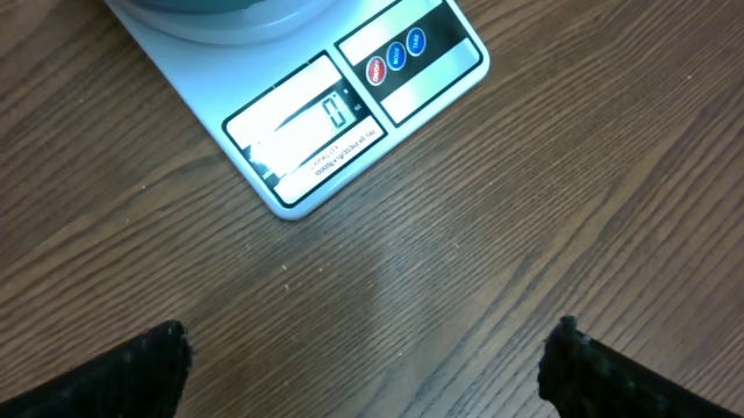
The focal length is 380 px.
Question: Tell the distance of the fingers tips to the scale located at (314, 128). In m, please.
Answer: I estimate 0.131 m.

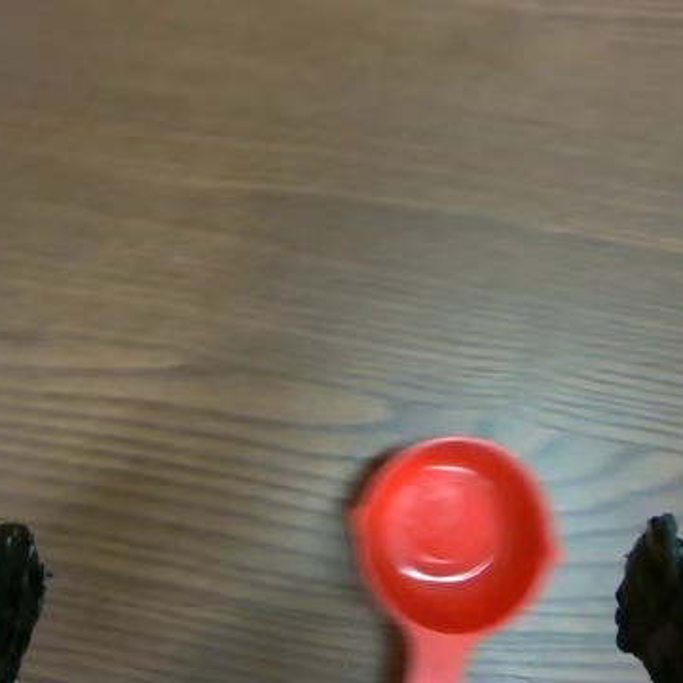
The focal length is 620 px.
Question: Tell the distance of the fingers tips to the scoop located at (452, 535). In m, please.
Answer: I estimate 0.137 m.

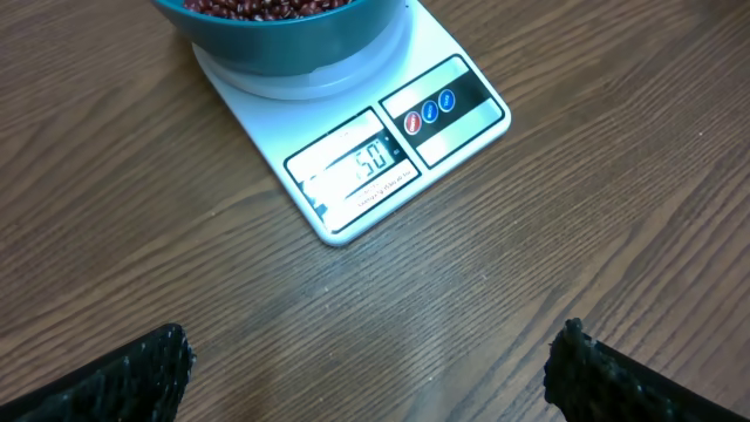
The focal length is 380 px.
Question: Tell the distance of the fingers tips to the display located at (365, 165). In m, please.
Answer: I estimate 0.156 m.

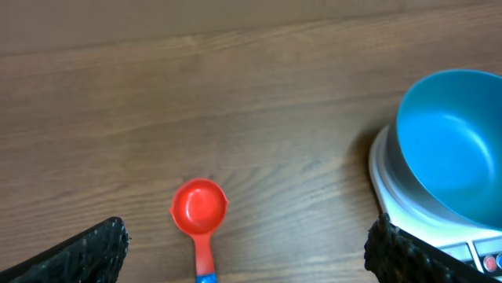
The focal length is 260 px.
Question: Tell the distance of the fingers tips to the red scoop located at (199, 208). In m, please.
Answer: I estimate 0.230 m.

